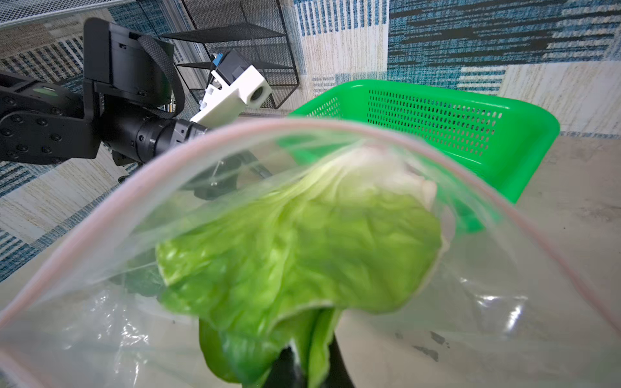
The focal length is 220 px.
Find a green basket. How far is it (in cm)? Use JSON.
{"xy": [496, 134], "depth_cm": 35.3}
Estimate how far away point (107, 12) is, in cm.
56.3
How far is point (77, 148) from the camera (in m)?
0.212
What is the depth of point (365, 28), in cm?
46.6
